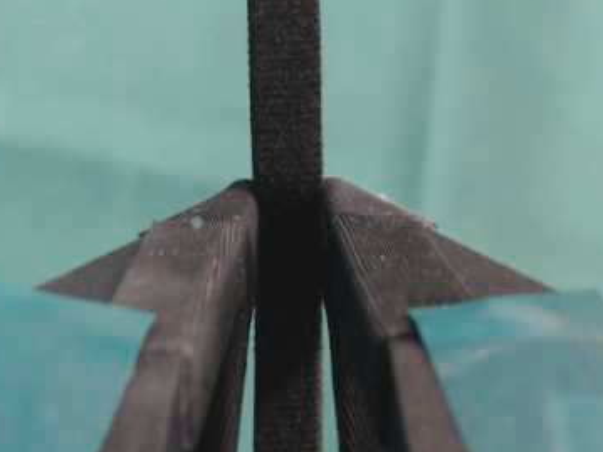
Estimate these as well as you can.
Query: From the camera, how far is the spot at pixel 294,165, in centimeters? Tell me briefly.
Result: In camera coordinates, the spot at pixel 294,165 has a depth of 15.1 cm.
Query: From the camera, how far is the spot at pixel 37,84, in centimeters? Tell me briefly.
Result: In camera coordinates, the spot at pixel 37,84 has a depth of 41.3 cm.
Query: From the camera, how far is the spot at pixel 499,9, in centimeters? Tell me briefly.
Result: In camera coordinates, the spot at pixel 499,9 has a depth of 48.7 cm.
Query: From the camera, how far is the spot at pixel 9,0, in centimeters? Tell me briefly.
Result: In camera coordinates, the spot at pixel 9,0 has a depth of 42.5 cm.
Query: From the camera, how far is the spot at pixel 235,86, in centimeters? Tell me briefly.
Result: In camera coordinates, the spot at pixel 235,86 has a depth of 43.6 cm.
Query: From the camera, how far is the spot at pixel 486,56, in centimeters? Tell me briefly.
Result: In camera coordinates, the spot at pixel 486,56 has a depth of 47.3 cm.
